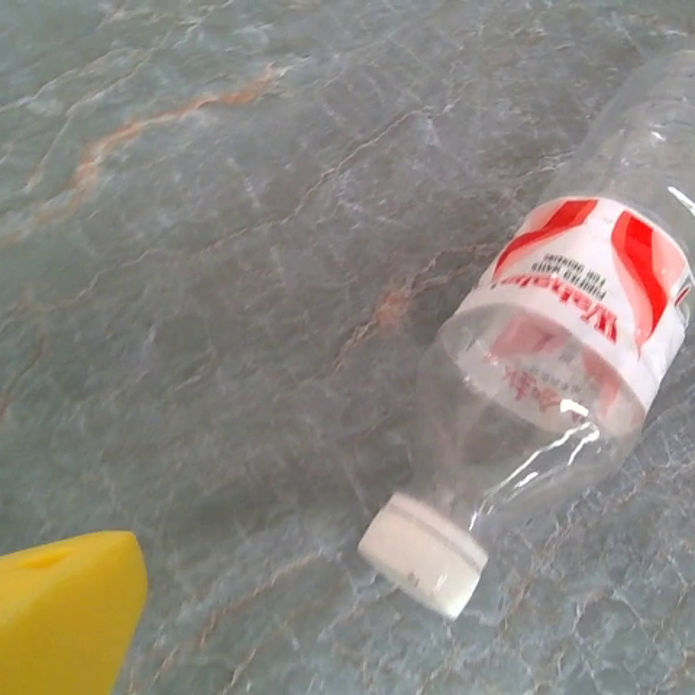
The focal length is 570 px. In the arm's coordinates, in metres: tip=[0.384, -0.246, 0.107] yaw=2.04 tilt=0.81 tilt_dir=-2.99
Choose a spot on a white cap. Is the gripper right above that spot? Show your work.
White cap: pixel (423, 550)
Spot straight below the gripper: (360, 550)
Gap right in the picture: about 0.013 m
Gap up in the picture: about 0.000 m
Picture right, in the arm's axes = (cos(yaw), sin(yaw)) = (cos(2.04), sin(2.04)) = (-0.452, 0.892)
Picture up, in the arm's axes = (-sin(yaw), cos(yaw)) = (-0.892, -0.452)
Move = gap right * picture right + gap up * picture up = 0.013 * (-0.452, 0.892) + 0.000 * (-0.892, -0.452) = (-0.006, 0.012) m
Target = tip + move = (0.384, -0.246) + (-0.006, 0.012) = (0.378, -0.234) m
Length of the move = sqrt((-0.006)^2 + 0.012^2) = 0.013 m
Lined up (within 0.02 m)? 0.013 < 0.02, so yes
